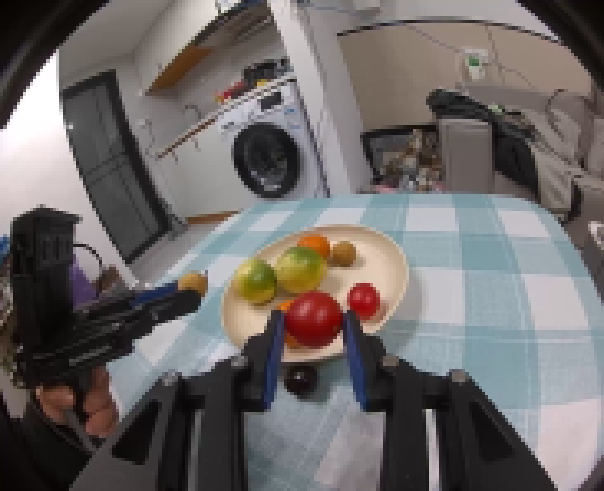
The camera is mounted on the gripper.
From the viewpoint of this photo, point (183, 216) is 86.9 in away.
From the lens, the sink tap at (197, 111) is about 69.7 in away.
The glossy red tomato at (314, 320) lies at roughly 4.3 in from the camera.
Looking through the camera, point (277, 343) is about 3.7 in away.
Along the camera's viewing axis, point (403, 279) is 7.5 in out.
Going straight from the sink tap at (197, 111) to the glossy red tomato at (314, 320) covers 100.4 in.
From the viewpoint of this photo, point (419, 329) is 6.9 in away.
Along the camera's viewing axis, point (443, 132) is 24.5 in out.
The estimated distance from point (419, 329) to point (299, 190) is 47.1 in.
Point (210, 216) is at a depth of 78.0 in.
